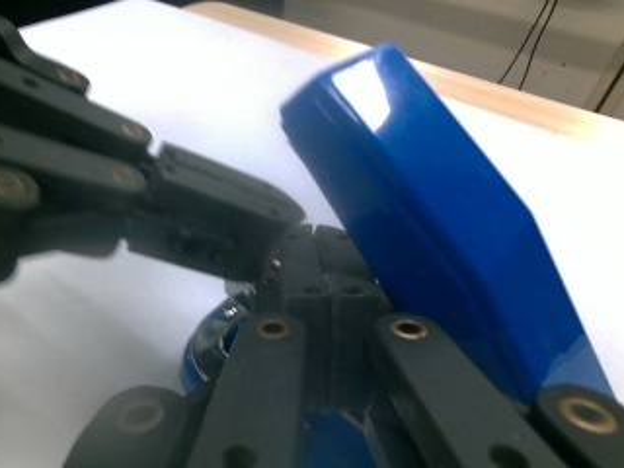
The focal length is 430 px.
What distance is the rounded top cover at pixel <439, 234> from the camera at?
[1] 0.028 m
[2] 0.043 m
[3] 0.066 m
3

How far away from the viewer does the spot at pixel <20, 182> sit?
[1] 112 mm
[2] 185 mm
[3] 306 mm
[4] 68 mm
4

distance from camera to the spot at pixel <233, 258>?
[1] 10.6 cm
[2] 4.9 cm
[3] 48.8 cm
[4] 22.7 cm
1

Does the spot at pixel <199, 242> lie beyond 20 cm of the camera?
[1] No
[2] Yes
1

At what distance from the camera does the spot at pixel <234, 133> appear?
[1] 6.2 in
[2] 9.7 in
2

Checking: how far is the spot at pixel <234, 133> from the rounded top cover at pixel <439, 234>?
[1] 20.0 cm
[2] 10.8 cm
1

